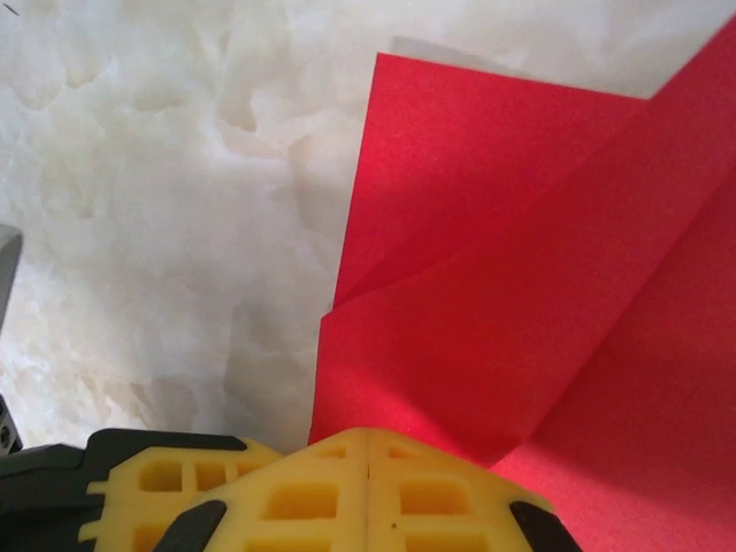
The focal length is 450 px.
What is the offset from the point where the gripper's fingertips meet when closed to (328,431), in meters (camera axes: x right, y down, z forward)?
(-0.012, 0.006, 0.029)

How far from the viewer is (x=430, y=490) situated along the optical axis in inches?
2.78

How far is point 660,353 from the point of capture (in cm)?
7.9

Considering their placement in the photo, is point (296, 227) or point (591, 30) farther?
point (296, 227)

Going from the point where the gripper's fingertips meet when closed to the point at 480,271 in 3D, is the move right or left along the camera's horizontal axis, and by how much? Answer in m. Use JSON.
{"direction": "right", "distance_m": 0.022}

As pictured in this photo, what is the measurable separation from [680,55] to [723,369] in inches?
1.99

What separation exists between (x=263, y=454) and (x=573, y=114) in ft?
0.365

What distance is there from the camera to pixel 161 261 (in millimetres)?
145

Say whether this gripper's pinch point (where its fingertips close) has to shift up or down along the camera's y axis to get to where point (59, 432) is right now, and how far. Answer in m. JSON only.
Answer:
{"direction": "down", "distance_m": 0.039}

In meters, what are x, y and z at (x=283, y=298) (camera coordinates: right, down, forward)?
(-0.023, 0.005, 0.121)

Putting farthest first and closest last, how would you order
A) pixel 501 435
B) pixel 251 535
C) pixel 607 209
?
pixel 501 435 > pixel 607 209 > pixel 251 535

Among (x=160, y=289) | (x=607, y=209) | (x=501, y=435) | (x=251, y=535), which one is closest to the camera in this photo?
(x=251, y=535)

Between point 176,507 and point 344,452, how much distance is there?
4.9 centimetres

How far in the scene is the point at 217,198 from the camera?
0.126m

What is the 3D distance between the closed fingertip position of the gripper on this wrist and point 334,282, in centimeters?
4.1

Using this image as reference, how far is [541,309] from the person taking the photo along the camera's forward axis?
0.286 ft

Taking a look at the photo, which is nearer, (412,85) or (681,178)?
(681,178)

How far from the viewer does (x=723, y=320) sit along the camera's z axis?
7.2 centimetres

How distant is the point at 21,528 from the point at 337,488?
7.0cm

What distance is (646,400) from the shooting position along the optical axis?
8.2cm

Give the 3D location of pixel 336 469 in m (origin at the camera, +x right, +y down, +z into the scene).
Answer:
(-0.005, 0.030, 0.073)

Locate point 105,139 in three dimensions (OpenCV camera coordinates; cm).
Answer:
(-8.6, -4.6, 14.6)

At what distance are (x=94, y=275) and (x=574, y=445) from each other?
167 mm

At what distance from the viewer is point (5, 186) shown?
188 millimetres

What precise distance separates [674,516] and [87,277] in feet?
0.627

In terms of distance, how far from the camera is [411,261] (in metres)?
0.100
